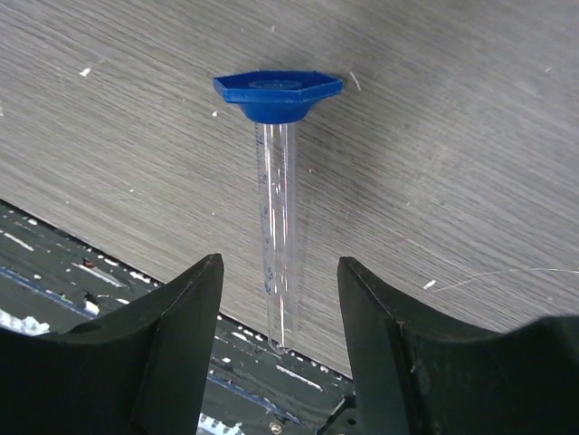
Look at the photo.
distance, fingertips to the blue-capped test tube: 2.6 inches
